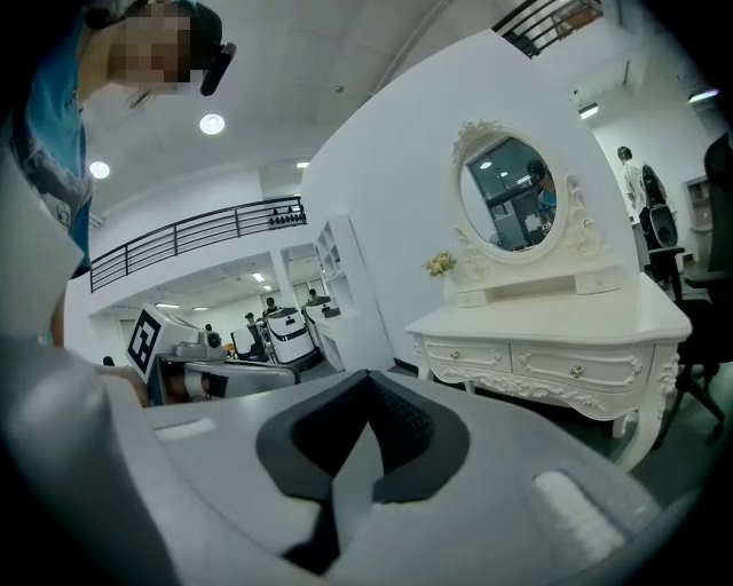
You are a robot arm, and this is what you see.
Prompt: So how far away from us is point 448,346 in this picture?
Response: Depth: 616 mm.

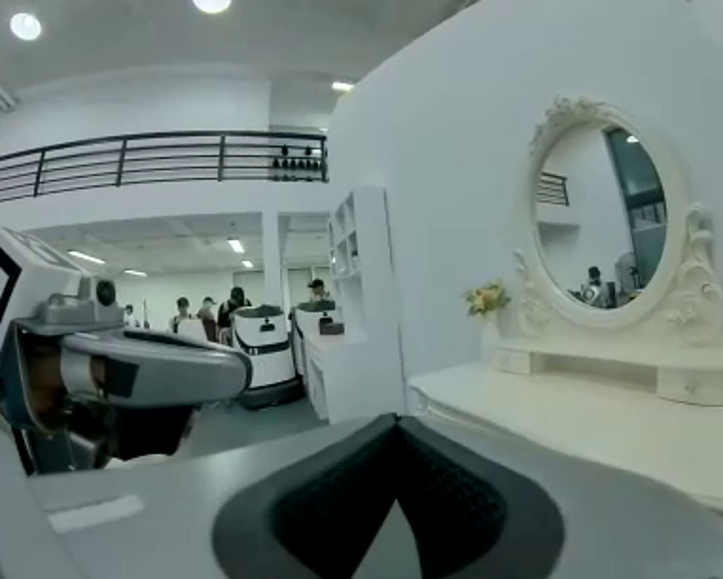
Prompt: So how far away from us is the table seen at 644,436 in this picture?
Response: Depth: 323 mm.

